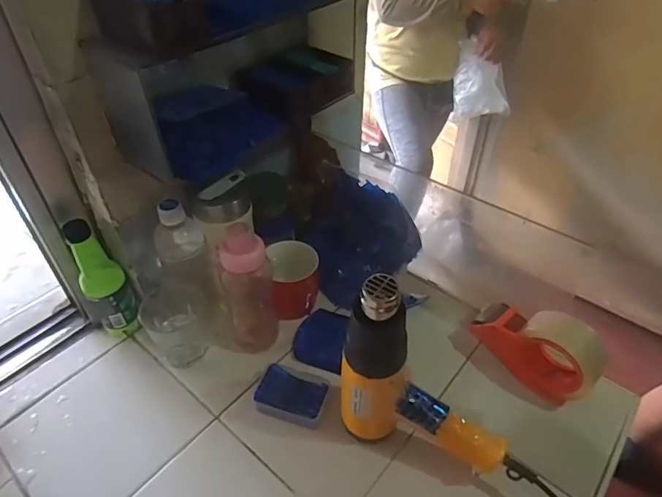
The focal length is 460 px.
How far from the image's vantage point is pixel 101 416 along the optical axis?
2.141ft

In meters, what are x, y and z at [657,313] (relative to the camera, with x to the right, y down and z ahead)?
(1.238, 0.245, 1.760)

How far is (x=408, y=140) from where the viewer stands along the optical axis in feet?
5.012

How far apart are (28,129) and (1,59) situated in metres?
0.074

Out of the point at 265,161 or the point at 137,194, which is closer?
the point at 137,194

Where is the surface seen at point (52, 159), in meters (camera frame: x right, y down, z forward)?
(-0.326, -0.104, 0.545)

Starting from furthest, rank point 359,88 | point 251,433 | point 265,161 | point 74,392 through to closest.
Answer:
point 359,88, point 265,161, point 74,392, point 251,433

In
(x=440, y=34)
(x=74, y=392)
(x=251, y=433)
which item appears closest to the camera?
(x=251, y=433)

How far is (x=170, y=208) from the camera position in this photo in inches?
23.25

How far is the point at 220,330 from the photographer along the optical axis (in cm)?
67.9

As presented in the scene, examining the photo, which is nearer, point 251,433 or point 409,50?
point 251,433

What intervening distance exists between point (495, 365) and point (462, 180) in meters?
1.449

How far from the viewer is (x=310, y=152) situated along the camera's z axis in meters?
0.770

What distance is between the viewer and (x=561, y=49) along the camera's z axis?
147.1 cm

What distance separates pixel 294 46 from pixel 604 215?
1477mm

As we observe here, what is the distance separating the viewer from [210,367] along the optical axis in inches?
25.76

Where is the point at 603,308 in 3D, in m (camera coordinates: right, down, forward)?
(1.115, 0.246, 1.896)

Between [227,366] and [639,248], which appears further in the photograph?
[639,248]

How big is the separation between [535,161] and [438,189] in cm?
75.0

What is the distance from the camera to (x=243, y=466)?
0.556 m

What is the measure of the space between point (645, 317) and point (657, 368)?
219 mm

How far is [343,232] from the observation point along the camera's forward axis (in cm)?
77.2

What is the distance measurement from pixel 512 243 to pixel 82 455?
182.2 cm
